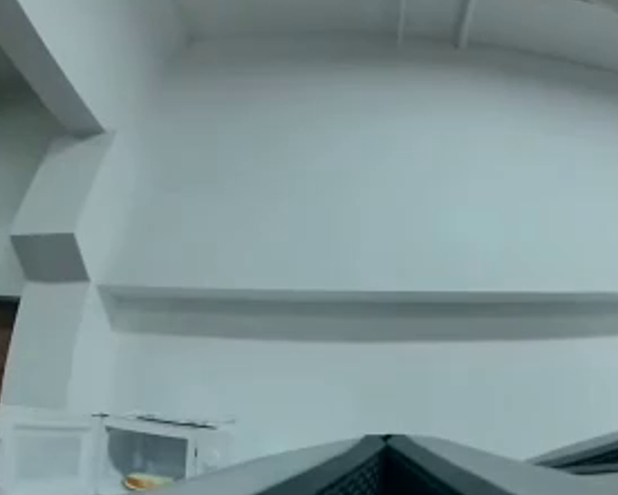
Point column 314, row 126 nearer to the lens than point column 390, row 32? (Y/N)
Y

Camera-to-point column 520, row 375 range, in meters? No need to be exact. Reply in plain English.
Point column 520, row 375 has a depth from the camera of 1.1 metres.

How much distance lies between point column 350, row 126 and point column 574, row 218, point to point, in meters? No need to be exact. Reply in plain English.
The distance from point column 350, row 126 to point column 574, row 218 is 1.1 metres.

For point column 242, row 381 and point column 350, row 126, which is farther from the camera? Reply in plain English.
In this photo, of point column 242, row 381 and point column 350, row 126, the more distant one is point column 350, row 126.

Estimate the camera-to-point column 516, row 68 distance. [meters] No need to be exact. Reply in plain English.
In this image, the depth of point column 516, row 68 is roughly 1.7 metres.

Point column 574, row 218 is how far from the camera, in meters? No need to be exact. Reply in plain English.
The depth of point column 574, row 218 is 1.2 metres.

